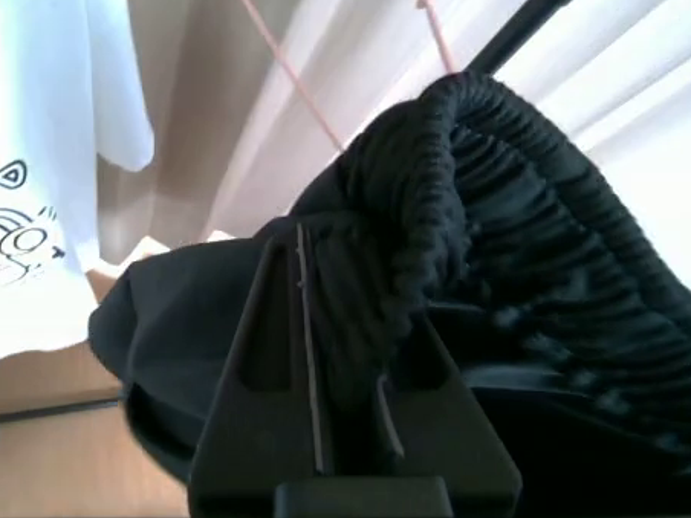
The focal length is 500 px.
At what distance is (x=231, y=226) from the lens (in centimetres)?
125.4

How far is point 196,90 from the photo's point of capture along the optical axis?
75.2 centimetres

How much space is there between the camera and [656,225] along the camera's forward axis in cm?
127.3

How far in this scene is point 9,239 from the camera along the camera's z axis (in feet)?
1.59

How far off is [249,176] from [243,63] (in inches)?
15.06

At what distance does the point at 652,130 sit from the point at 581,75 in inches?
14.46

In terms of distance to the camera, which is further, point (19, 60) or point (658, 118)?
point (658, 118)

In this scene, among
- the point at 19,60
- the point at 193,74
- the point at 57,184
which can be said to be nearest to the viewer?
the point at 19,60

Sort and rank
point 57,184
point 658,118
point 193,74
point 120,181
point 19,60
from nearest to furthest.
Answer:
point 19,60
point 57,184
point 193,74
point 120,181
point 658,118

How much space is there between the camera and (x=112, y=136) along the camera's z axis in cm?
56.8

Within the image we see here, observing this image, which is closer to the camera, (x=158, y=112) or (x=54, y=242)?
(x=54, y=242)

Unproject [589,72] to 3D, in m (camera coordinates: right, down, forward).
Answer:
(0.427, -0.328, 0.925)

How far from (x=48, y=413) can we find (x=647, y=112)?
1.45 m

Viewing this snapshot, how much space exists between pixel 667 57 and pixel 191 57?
2.649ft

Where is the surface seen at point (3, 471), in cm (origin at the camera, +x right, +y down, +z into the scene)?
(-72.1, 45.2, 97.1)

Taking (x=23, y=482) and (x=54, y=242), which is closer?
(x=54, y=242)

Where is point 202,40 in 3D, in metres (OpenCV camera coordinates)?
(-0.193, -0.299, 0.663)

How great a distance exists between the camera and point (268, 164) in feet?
3.43

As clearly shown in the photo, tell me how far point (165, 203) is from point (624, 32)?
2.929 ft

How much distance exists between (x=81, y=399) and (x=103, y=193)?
522 millimetres

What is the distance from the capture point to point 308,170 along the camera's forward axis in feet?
3.42

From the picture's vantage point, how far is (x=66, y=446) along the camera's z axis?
1.04 m

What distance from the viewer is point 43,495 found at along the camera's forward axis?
0.99 meters
